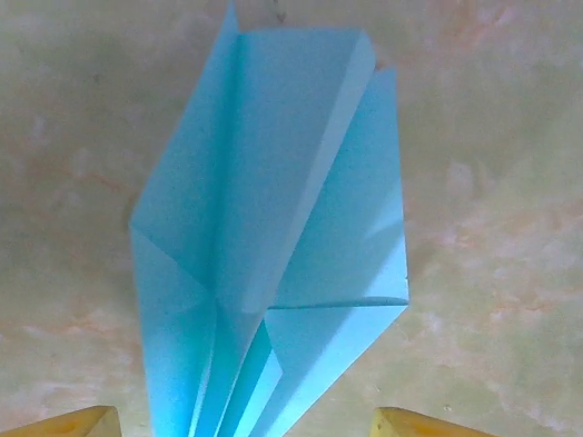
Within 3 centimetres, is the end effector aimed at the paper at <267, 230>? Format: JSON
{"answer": true}
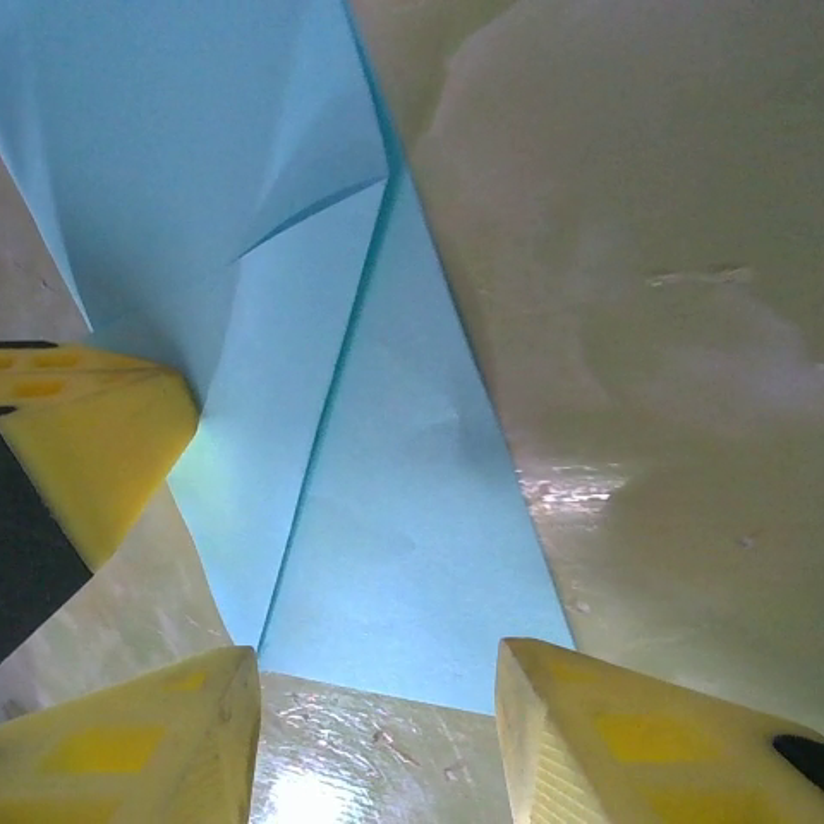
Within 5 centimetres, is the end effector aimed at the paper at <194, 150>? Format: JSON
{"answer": false}
